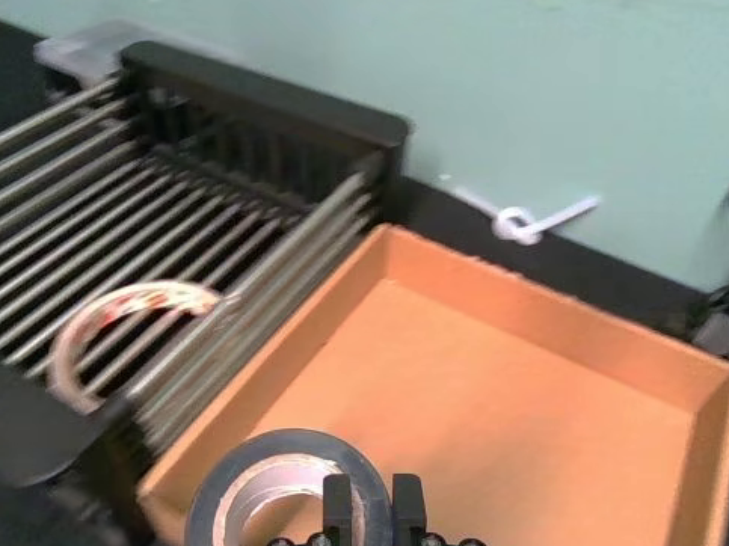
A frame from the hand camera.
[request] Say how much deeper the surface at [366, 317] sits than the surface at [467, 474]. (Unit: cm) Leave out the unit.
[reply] 7.1
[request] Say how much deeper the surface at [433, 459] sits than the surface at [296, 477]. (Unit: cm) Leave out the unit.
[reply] 9.6
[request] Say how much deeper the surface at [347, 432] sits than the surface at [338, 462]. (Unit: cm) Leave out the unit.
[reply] 10.8
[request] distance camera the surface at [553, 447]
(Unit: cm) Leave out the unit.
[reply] 28.7
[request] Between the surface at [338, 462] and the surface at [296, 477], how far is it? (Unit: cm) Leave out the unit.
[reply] 1.5
